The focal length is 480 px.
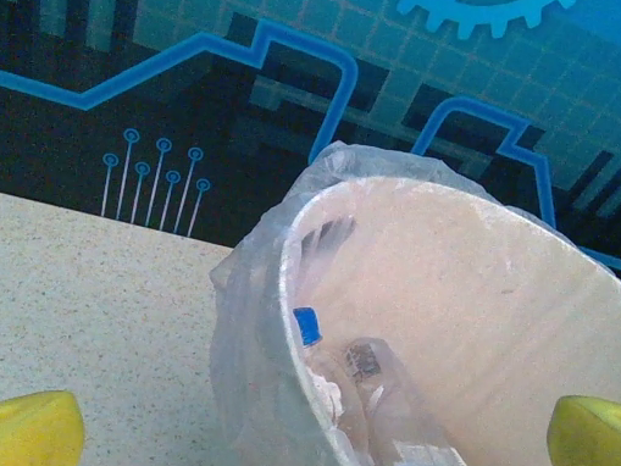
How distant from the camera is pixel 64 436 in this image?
0.285ft

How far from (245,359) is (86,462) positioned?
29.0 cm

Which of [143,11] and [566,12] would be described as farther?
[566,12]

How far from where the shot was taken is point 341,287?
0.335 meters

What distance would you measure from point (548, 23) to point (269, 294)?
47.9 centimetres

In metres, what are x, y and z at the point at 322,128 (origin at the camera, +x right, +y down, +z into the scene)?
(0.014, -0.121, 0.555)

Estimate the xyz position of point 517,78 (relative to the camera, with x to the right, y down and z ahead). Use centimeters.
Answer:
(23.3, -17.3, 53.5)

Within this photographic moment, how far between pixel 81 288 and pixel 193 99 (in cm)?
23.8

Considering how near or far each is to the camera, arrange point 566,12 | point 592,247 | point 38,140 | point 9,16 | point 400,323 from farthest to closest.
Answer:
point 592,247 > point 38,140 > point 566,12 > point 9,16 > point 400,323

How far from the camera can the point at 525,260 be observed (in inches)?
13.02

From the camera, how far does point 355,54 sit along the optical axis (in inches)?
19.92

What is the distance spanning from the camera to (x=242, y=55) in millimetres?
498

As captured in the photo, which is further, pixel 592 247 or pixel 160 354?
pixel 592 247

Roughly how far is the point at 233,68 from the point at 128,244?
0.812 feet

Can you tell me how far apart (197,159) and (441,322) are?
13.56 inches

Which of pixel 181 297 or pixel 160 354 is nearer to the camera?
pixel 160 354

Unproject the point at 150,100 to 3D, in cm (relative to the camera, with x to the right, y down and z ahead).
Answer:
(-17.4, -14.4, 51.8)

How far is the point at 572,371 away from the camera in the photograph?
321 mm

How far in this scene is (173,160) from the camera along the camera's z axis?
56.5 cm

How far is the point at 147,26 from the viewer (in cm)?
47.2

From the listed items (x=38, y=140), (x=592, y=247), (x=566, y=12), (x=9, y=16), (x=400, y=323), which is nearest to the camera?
(x=400, y=323)

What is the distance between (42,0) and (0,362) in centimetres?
34.0

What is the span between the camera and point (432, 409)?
1.336 feet
